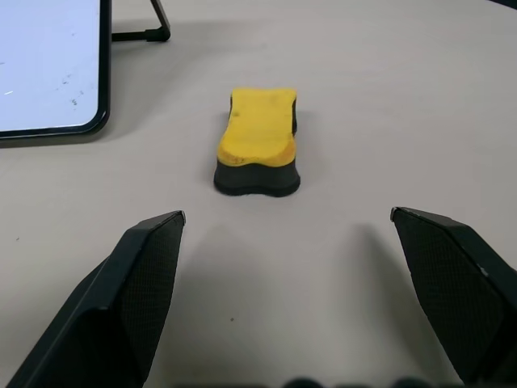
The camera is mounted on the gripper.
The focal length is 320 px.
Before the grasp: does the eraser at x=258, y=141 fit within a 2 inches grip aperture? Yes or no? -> Yes.
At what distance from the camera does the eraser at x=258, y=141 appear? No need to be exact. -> ~13 centimetres.
